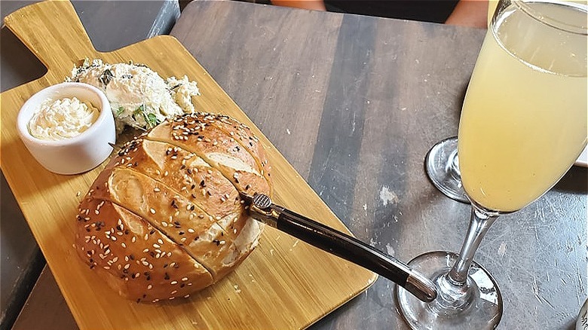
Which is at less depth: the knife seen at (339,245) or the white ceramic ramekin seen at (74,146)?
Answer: the knife
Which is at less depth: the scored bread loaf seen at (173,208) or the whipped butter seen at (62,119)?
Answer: the scored bread loaf
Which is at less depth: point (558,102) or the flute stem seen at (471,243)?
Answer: point (558,102)
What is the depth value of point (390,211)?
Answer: ~56.6 centimeters
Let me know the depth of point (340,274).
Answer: ~53.3 centimeters
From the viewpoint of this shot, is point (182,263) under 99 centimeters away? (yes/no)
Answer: yes
